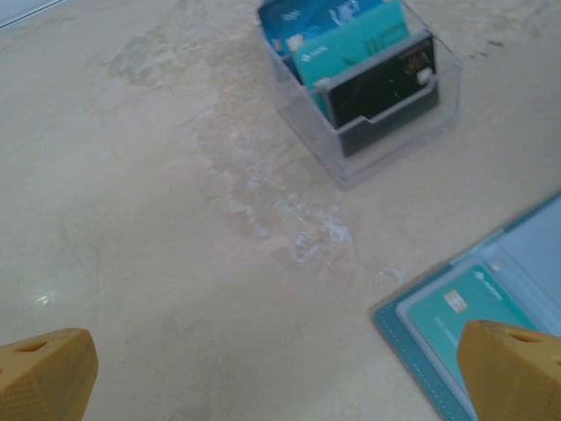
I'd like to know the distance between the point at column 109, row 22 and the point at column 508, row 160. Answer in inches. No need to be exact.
16 inches
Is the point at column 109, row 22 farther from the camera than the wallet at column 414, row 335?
Yes
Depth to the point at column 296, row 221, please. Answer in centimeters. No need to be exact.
26 centimeters
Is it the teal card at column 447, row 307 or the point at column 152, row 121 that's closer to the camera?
The teal card at column 447, row 307
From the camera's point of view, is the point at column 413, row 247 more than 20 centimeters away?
Yes
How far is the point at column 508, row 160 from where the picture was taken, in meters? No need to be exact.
0.26 meters
